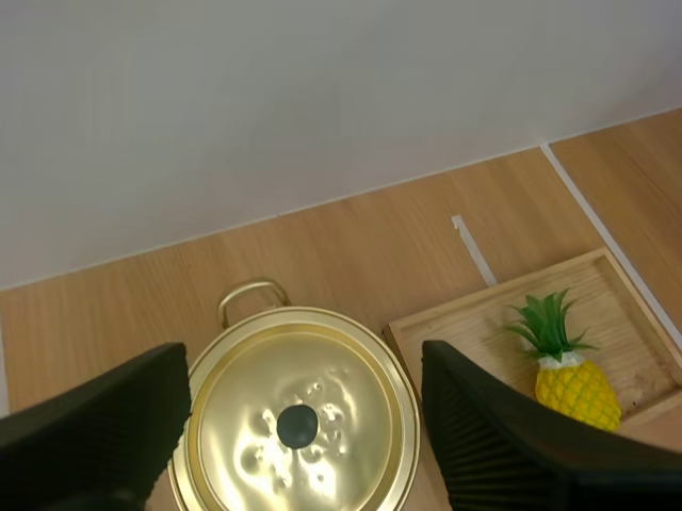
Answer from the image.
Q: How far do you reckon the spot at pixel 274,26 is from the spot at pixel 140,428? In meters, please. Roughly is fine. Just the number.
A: 0.21
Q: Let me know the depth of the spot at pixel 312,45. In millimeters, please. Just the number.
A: 248
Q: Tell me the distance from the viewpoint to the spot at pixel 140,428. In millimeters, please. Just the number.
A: 89
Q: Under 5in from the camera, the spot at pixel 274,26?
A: no
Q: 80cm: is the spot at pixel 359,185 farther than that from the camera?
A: no
